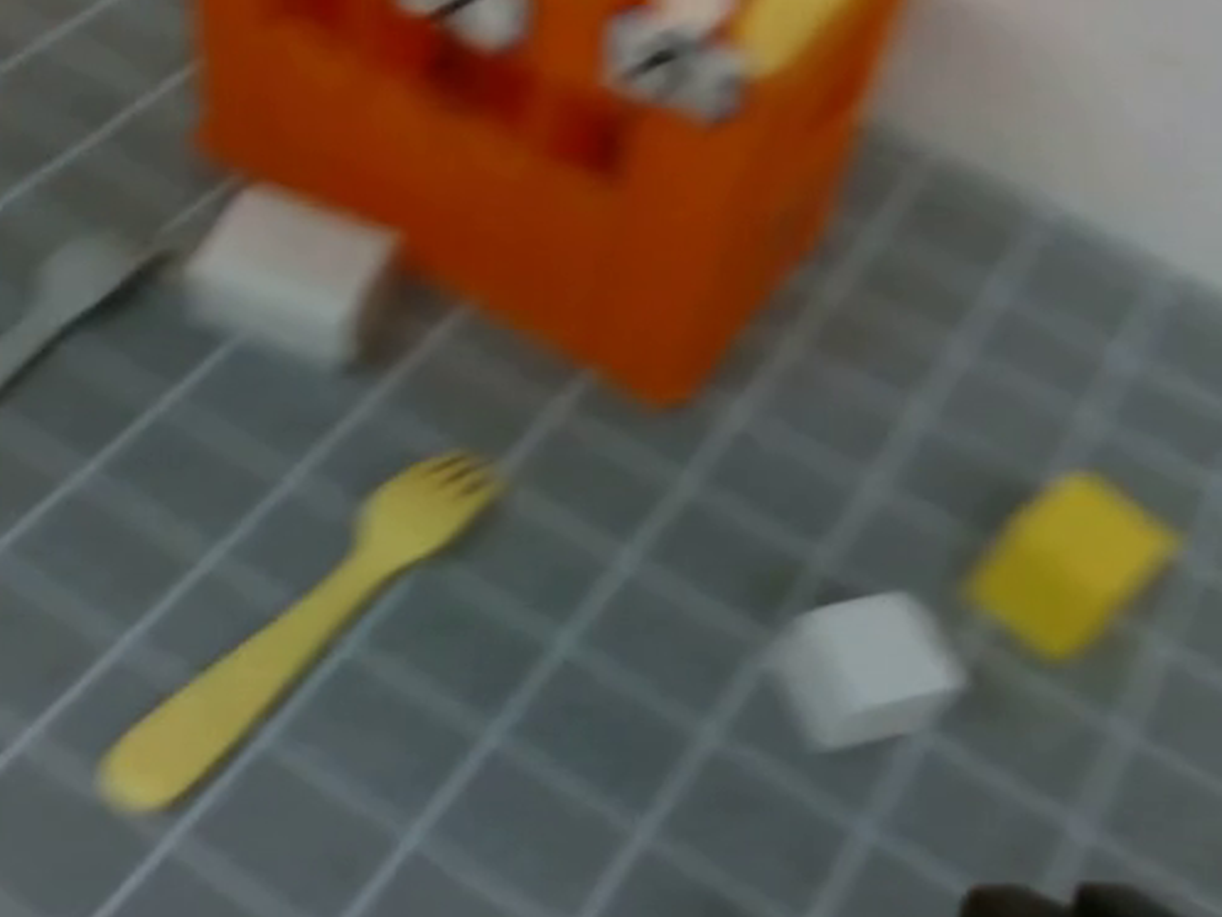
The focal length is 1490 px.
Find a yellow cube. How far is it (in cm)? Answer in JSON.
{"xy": [1078, 551], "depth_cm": 46.8}
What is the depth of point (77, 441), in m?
0.49
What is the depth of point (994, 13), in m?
0.60
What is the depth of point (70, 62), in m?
0.58
